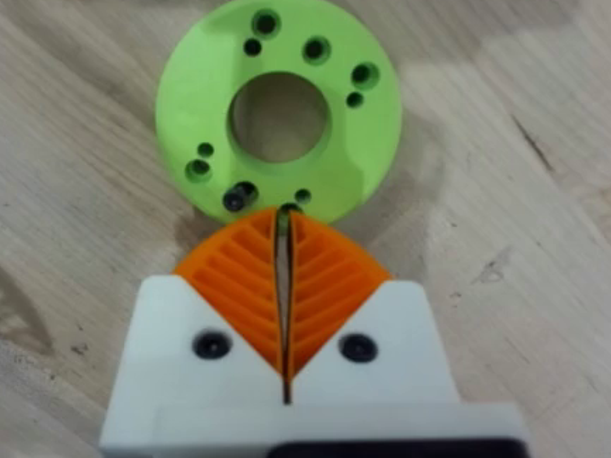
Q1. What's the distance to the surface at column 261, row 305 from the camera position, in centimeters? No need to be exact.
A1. 16 centimeters

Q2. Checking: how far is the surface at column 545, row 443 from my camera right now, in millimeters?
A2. 280 millimeters

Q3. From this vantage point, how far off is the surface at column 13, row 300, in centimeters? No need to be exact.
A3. 22 centimeters

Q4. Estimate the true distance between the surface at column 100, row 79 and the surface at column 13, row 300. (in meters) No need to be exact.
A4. 0.11 meters

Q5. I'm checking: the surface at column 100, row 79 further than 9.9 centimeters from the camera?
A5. yes

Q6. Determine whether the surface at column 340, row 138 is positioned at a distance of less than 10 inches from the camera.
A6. yes

